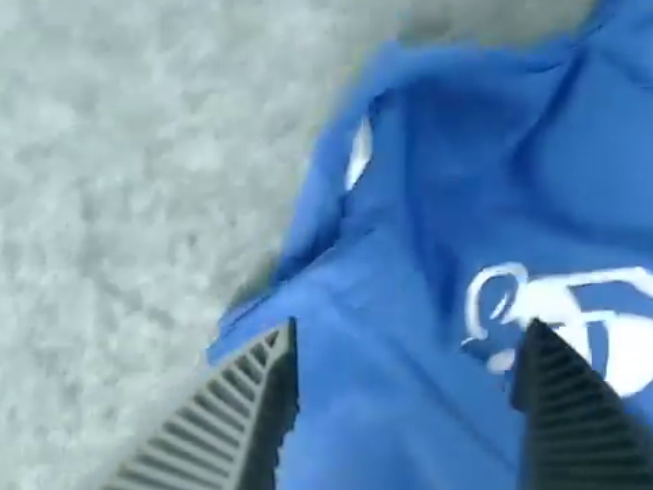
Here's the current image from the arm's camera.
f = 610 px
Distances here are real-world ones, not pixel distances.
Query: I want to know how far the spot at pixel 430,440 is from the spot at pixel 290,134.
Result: Roughly 126 millimetres in a straight line.
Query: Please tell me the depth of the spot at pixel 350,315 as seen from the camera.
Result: Maybe 223 millimetres.
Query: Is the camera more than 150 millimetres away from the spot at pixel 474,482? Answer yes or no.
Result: yes
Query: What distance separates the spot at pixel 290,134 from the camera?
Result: 213 millimetres.
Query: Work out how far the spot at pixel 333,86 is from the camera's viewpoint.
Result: About 210 millimetres.
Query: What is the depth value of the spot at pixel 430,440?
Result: Around 233 millimetres.
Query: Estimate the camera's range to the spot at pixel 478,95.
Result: Around 211 millimetres.
